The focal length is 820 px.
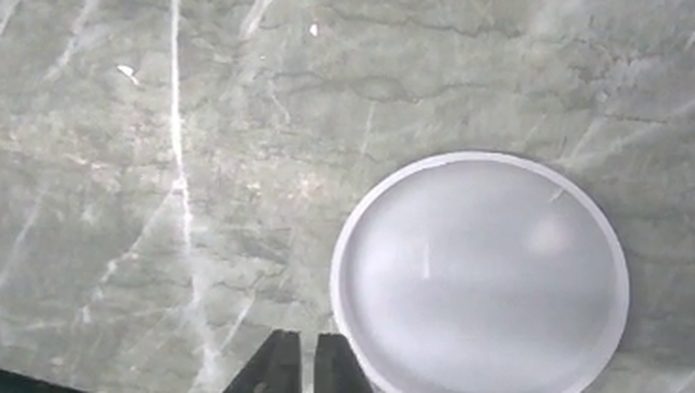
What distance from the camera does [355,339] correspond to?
7.87 inches

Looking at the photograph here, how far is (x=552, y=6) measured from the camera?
17.2 centimetres

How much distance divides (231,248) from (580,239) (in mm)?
83

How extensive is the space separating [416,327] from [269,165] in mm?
53

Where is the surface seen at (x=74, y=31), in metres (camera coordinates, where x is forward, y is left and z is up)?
(0.194, 0.064, 0.039)

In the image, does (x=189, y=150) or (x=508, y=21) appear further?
(x=189, y=150)

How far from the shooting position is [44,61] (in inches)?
7.75

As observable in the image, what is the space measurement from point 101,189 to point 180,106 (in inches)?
1.22

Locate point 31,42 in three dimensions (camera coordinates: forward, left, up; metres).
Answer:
(0.196, 0.076, 0.037)

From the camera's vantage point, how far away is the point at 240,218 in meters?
0.20

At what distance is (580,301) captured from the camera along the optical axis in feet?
0.62

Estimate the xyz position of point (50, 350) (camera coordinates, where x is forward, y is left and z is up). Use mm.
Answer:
(220, 81, -42)

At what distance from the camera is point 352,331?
200 mm

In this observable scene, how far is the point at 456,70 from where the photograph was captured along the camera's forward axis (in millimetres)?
179

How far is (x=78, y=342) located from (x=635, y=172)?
0.15m

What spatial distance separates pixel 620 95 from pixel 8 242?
15.5cm

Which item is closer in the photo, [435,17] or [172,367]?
[435,17]

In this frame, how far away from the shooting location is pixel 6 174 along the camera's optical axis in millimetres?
208

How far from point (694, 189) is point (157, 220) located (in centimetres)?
12.4

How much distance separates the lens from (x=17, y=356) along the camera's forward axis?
223 mm
